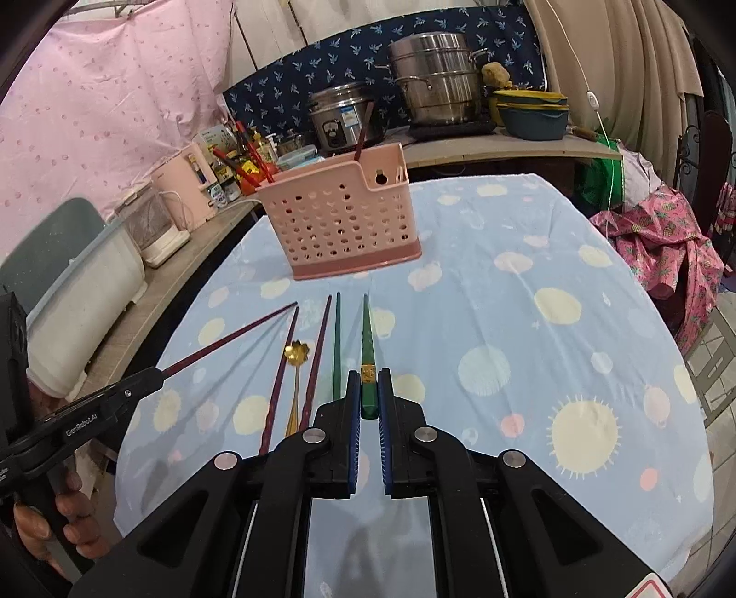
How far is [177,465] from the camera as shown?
0.735 feet

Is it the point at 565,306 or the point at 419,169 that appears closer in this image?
the point at 565,306

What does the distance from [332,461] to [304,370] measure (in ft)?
0.723

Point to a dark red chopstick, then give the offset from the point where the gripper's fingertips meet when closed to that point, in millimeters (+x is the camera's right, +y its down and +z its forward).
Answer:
[228, 338], offset (-192, 3, 222)

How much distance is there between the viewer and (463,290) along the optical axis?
29.8 centimetres

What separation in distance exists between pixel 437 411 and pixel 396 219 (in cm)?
23.0

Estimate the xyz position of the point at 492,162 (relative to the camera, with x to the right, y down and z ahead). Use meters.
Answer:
(0.324, -0.387, 0.631)

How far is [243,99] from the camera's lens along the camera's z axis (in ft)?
3.263

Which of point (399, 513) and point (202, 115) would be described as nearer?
point (399, 513)

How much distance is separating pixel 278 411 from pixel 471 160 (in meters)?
0.689

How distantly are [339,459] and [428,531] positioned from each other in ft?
0.467

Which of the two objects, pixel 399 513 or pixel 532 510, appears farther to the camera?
pixel 399 513

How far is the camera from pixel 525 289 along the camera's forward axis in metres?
0.275

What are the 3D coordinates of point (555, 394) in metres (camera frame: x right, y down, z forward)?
(0.151, 0.069, 0.190)

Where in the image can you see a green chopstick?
[366, 340]

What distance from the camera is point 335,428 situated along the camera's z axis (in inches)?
3.34

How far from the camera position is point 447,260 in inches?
13.53

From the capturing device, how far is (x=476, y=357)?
0.784 ft

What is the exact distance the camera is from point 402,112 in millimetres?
1036

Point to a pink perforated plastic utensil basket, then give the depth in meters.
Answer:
(342,221), 0.335 meters
